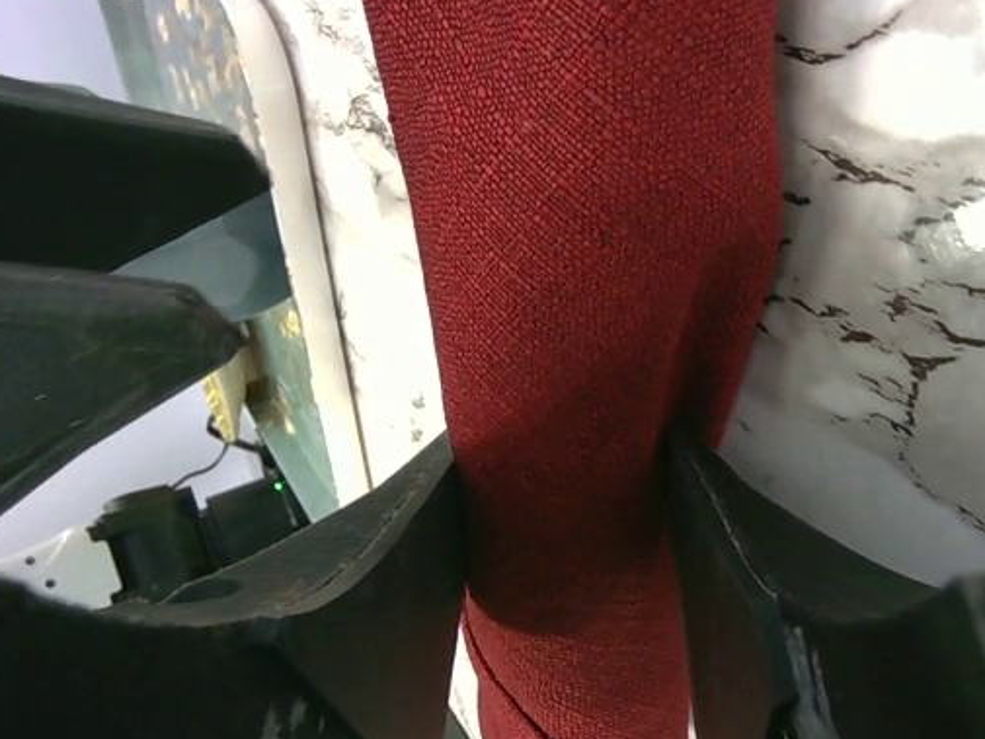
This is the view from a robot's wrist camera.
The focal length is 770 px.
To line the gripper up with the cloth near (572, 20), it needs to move 0.003 m to the right.
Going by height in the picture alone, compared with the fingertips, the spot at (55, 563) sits lower.
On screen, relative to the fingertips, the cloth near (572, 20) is higher.
